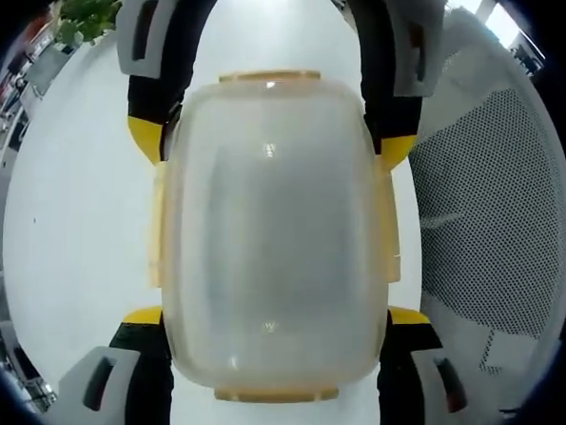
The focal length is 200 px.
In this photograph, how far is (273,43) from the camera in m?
0.209

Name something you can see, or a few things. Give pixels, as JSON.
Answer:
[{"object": "clear plastic food container", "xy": [272, 237]}, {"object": "white worktop", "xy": [73, 224]}, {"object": "grey perforated mat", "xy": [492, 213]}]

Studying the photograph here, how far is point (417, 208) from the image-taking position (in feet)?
0.533

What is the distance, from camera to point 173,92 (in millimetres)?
67

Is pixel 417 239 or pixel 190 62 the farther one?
pixel 417 239

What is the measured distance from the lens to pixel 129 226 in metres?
0.155

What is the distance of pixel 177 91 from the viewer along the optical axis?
6.8cm

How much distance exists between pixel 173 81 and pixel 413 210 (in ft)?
0.666

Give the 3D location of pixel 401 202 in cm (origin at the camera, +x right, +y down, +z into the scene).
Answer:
(11.0, -1.0, 16.3)

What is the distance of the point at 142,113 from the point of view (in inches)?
2.72

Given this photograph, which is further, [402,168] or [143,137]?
[402,168]

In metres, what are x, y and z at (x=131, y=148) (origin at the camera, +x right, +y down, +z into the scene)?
(-0.172, -0.073, 0.173)

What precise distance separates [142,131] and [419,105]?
132 millimetres

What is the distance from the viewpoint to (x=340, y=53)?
0.207m

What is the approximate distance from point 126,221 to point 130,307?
0.086 meters

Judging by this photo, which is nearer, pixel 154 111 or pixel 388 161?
pixel 154 111

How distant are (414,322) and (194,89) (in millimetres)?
305

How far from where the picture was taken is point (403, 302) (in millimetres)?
144
